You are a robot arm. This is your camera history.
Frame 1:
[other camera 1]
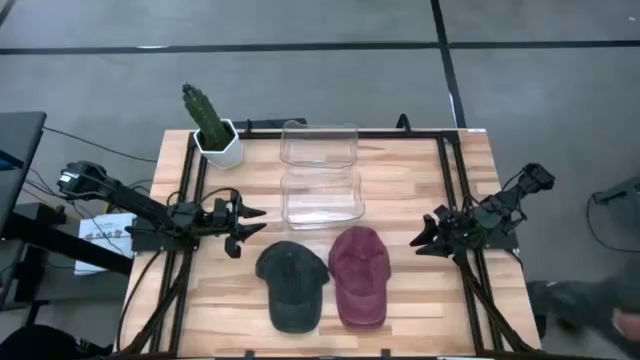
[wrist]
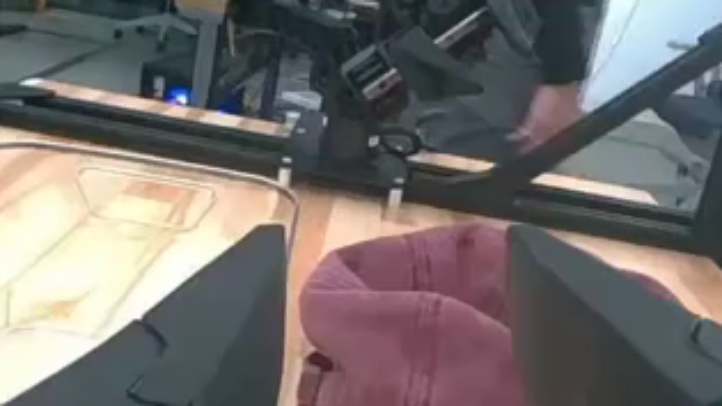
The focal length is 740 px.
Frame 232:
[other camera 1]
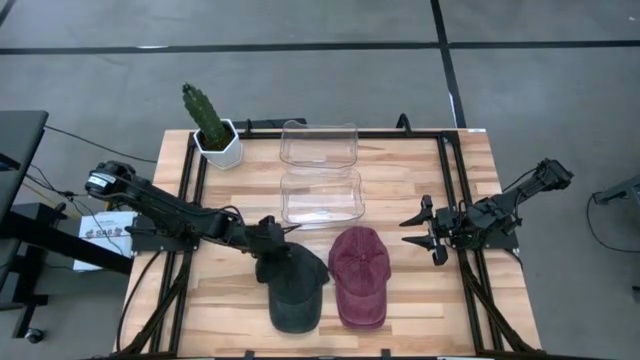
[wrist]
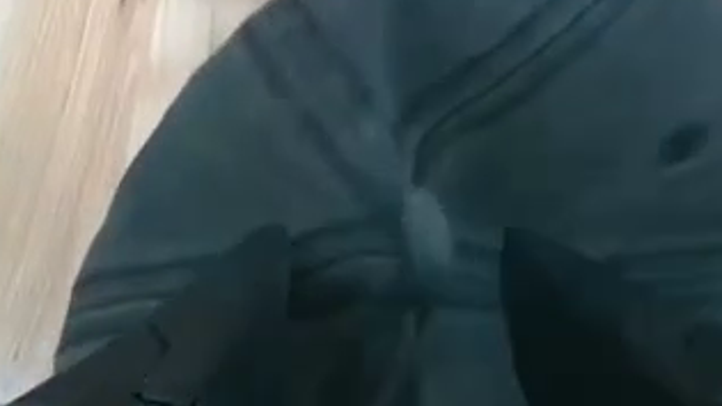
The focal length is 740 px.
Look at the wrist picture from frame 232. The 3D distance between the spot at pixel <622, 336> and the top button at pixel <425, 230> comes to 4.6 cm.
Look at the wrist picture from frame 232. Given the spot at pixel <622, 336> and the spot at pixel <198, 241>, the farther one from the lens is the spot at pixel <198, 241>.
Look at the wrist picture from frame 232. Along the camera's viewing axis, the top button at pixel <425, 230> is 11.6 cm out.
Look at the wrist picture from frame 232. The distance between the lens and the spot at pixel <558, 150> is 12.6 cm.
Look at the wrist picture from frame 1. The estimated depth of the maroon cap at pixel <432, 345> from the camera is 34.6 cm.
